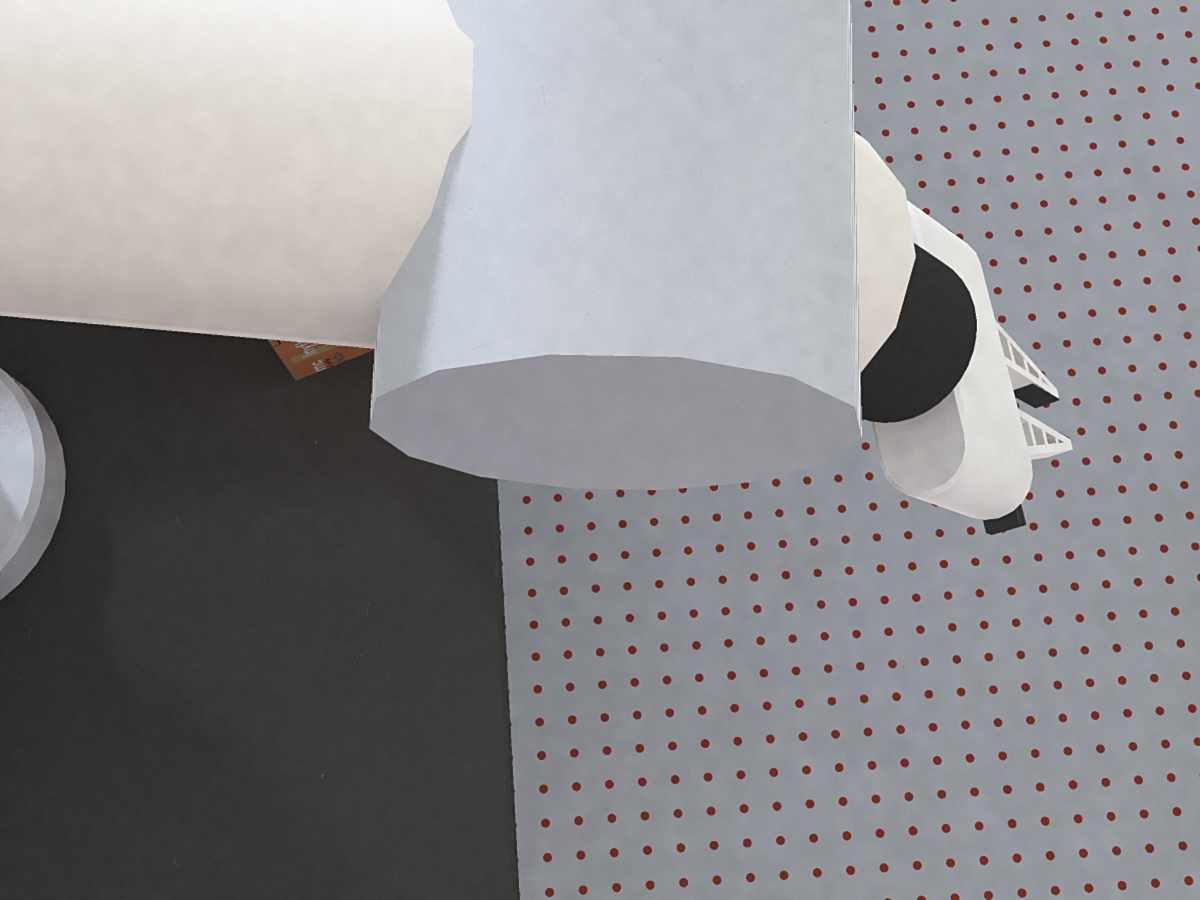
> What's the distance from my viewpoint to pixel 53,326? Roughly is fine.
75 cm
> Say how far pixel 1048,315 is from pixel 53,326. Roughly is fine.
126 cm
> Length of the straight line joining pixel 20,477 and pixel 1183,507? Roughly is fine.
134 cm
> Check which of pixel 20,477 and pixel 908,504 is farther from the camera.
pixel 908,504
